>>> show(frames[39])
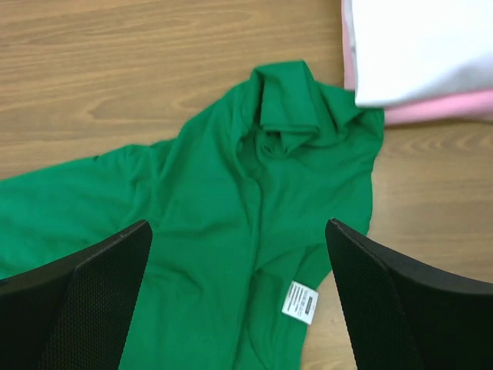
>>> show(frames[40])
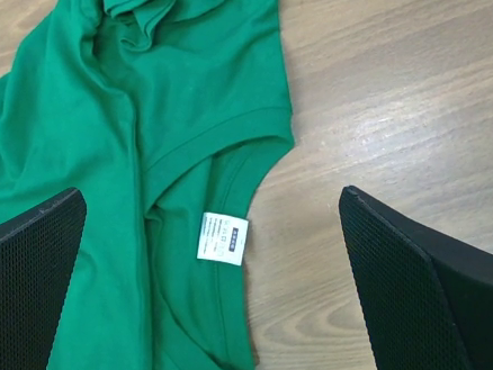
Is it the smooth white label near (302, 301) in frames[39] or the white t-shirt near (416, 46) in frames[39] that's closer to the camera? the white t-shirt
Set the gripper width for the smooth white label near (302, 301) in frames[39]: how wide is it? 3.0 cm
